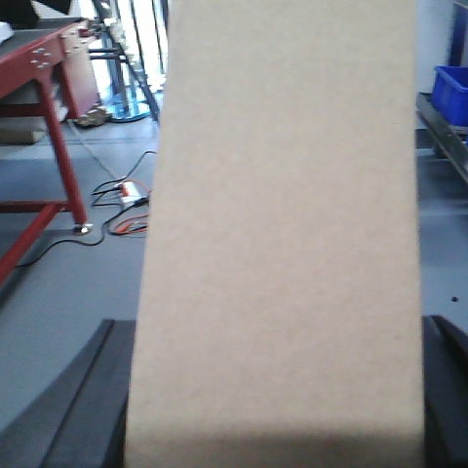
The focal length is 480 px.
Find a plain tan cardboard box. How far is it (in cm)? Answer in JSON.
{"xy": [278, 358], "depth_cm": 7.4}
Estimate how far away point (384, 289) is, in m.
0.08
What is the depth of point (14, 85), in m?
1.63
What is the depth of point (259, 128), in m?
0.08
